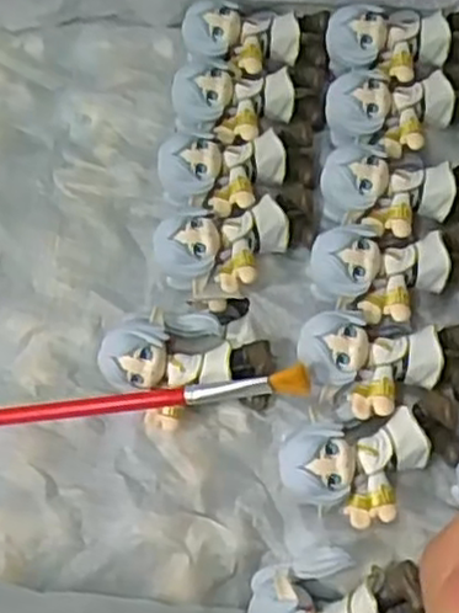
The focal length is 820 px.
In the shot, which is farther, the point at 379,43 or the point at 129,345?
the point at 379,43

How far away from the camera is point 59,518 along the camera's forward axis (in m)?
0.307

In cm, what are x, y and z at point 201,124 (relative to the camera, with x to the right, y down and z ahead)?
(-1.2, -7.6, 34.1)

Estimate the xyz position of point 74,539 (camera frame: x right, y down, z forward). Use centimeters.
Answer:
(-5.6, 8.4, 30.5)

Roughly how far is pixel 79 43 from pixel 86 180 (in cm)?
7.5

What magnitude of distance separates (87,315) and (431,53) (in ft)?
0.586

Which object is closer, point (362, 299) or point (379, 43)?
point (362, 299)

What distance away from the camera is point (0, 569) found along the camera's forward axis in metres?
0.306

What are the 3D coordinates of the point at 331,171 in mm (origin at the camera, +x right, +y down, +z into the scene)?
(39, -52, 311)

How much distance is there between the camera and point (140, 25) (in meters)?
0.382

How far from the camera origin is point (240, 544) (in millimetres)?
294

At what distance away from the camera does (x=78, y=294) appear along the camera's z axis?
0.333 meters

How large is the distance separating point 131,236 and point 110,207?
0.053 feet

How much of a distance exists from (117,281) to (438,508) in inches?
5.98

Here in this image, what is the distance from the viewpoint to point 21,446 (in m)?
0.317

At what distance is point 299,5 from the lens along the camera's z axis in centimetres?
35.7

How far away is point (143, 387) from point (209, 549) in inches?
2.42

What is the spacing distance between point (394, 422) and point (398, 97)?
0.427ft

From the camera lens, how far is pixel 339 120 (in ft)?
1.062

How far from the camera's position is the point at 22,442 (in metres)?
0.318

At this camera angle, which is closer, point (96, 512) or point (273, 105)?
point (96, 512)
